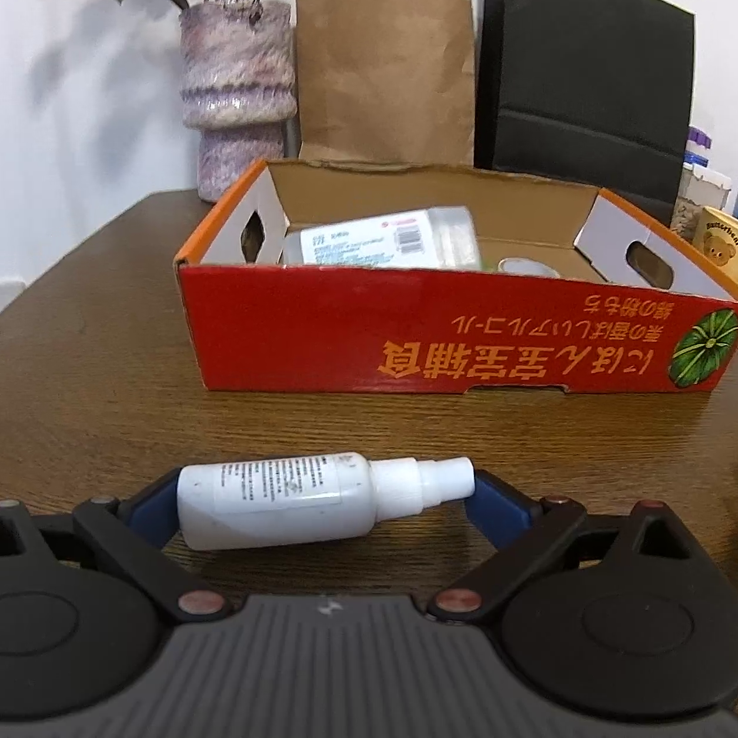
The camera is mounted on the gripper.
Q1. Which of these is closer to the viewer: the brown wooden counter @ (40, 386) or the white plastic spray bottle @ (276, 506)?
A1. The white plastic spray bottle, it seems.

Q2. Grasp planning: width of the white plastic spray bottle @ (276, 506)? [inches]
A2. It's about 1.0 in across.

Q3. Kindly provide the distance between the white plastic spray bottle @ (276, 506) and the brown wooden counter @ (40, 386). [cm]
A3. That's roughly 18.7 cm.

